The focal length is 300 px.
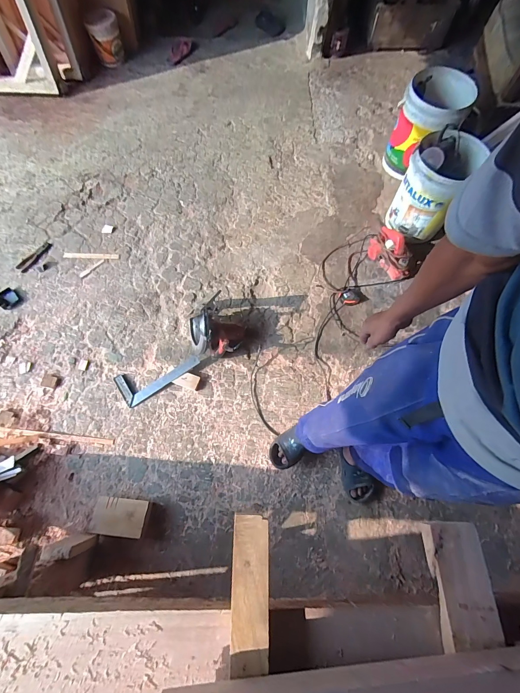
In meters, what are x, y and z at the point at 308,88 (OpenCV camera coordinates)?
(0.303, -1.614, 2.049)

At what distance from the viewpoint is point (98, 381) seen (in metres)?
1.296

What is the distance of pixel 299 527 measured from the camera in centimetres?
108.7

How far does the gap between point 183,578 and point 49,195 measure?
192.0cm

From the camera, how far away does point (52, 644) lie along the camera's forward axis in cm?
42.7

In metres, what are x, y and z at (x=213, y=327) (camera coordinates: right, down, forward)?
(-0.204, -0.078, 1.317)

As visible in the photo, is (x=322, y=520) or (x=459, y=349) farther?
(x=322, y=520)

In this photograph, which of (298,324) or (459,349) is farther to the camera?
(298,324)

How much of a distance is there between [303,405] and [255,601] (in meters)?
0.870

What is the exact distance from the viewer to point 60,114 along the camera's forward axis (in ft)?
6.057

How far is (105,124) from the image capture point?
1831 millimetres

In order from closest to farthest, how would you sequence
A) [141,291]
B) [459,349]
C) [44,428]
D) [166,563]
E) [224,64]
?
1. [459,349]
2. [166,563]
3. [44,428]
4. [141,291]
5. [224,64]

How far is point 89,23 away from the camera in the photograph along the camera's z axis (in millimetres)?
1841

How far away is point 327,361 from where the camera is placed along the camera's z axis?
4.447 ft

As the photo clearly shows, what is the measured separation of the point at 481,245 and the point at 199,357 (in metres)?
1.140

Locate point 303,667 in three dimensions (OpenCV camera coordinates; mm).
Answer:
(64, 468, 412)

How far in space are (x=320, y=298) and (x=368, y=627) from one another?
121.7 centimetres

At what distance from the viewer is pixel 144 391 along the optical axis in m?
1.278

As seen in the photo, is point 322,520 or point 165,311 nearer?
point 322,520

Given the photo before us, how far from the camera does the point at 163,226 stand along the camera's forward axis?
160.9cm

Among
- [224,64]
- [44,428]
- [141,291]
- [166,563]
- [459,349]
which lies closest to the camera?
[459,349]

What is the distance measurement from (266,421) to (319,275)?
75.2 centimetres

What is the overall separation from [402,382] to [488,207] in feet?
0.993
